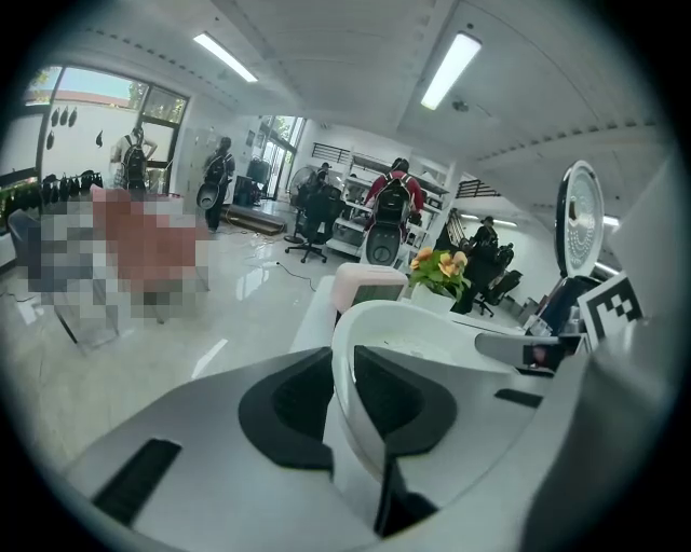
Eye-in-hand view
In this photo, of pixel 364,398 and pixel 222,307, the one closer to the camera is pixel 364,398.
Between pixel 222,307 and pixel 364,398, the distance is 5 feet.
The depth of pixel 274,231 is 10 feet.
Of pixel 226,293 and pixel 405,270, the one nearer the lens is pixel 226,293.
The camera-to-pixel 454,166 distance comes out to 9 feet.
